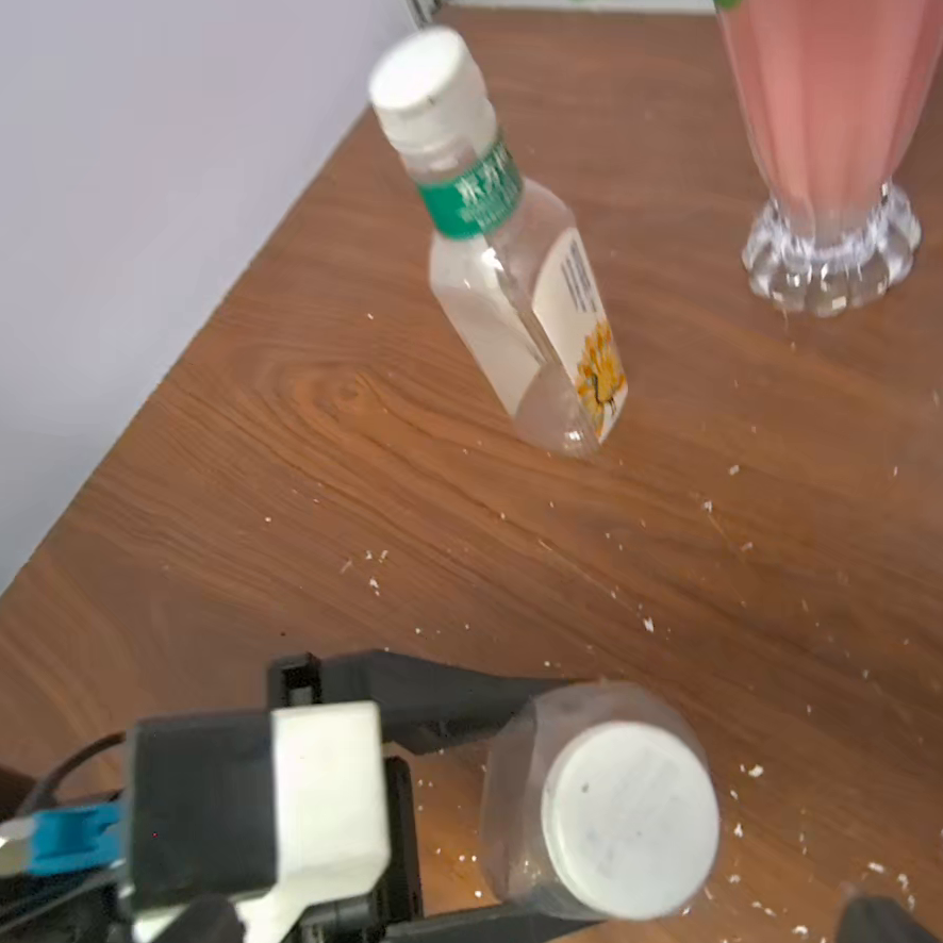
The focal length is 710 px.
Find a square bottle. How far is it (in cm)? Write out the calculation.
Position in the image: (514, 293)
Edges: (381, 59), (612, 430)
Size in pixels = √((612 - 381)² + (430 - 59)²) = 437 px
Real size ≈ 21.0 cm
Depth = focal length × real size / size in pixels = 710 × 21.0 / 437 = 34.1 cm
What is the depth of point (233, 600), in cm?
45.9
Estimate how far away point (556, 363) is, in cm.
34.9
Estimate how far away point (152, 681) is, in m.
0.451
